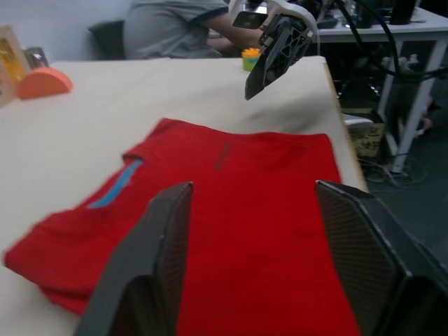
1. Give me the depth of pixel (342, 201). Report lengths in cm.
Looks like 7.7 cm.
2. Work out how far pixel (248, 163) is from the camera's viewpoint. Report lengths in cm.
The depth is 30.1 cm.
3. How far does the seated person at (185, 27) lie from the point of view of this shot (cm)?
The seated person at (185, 27) sits about 96.0 cm away.
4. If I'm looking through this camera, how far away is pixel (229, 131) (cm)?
Roughly 37.0 cm.
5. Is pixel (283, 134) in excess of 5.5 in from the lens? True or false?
True
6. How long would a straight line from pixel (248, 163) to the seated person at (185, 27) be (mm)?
Estimated: 835 mm.
